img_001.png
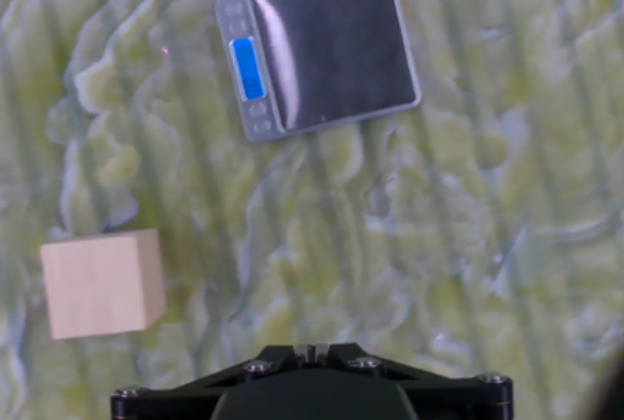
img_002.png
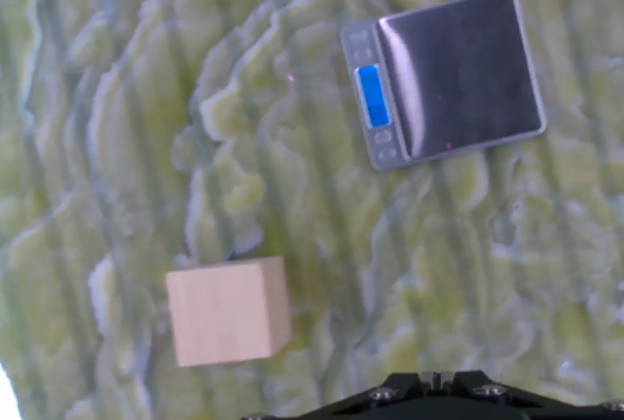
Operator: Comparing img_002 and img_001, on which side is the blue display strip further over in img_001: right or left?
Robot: left
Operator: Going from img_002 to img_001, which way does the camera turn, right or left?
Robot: right
